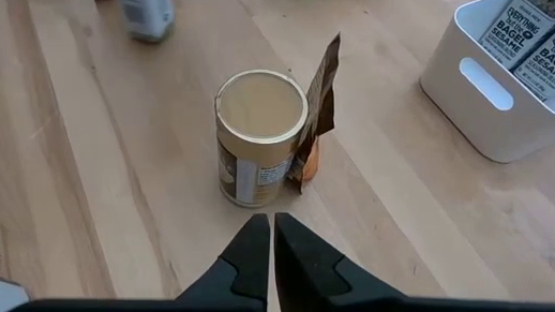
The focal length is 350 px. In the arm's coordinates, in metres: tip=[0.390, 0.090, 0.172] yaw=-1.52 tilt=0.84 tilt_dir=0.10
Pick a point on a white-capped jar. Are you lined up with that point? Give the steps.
White-capped jar: pixel (542, 6)
Spot straight below the gripper: (261, 298)
Offset right in the picture ≈ 0.258 m
Offset up in the picture ≈ 0.236 m
Picture right, in the arm's axes = (cos(yaw), sin(yaw)) = (cos(-1.52), sin(-1.52)) = (0.051, -0.999)
Picture up, in the arm's axes = (-sin(yaw), cos(yaw)) = (0.999, 0.051)
Move = offset right * picture right + offset up * picture up = 0.258 * (0.051, -0.999) + 0.236 * (0.999, 0.051) = (0.249, -0.246) m
Target = tip + move = (0.390, 0.090) + (0.249, -0.246) = (0.639, -0.156) m
Distance to move = sqrt(0.249^2 + (-0.246)^2) = 0.350 m
Lined up (within 0.02 m)? 0.350 >= 0.02, so no
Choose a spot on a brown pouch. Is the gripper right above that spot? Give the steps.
Brown pouch: pixel (318, 125)
Spot straight below the gripper: (261, 298)
Offset right in the picture ≈ 0.036 m
Offset up in the picture ≈ 0.087 m
Picture right, in the arm's axes = (cos(yaw), sin(yaw)) = (cos(-1.52), sin(-1.52)) = (0.051, -0.999)
Picture up, in the arm's axes = (-sin(yaw), cos(yaw)) = (0.999, 0.051)
Move = offset right * picture right + offset up * picture up = 0.036 * (0.051, -0.999) + 0.087 * (0.999, 0.051) = (0.089, -0.032) m
Target = tip + move = (0.390, 0.090) + (0.089, -0.032) = (0.479, 0.058) m
Distance to move = sqrt(0.089^2 + (-0.032)^2) = 0.095 m
Lined up (within 0.02 m)? 0.095 >= 0.02, so no
